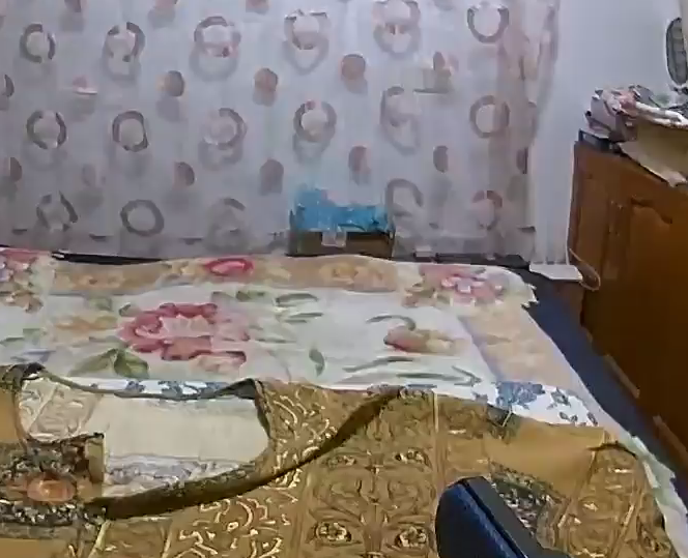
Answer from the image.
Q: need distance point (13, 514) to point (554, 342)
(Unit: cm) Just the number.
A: 105.4
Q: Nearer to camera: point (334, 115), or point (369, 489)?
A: point (369, 489)
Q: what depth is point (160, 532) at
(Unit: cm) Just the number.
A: 31.0
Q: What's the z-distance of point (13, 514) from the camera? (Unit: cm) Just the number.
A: 31.0
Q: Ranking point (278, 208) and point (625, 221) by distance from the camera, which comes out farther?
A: point (278, 208)
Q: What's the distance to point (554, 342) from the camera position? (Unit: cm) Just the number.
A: 118.5
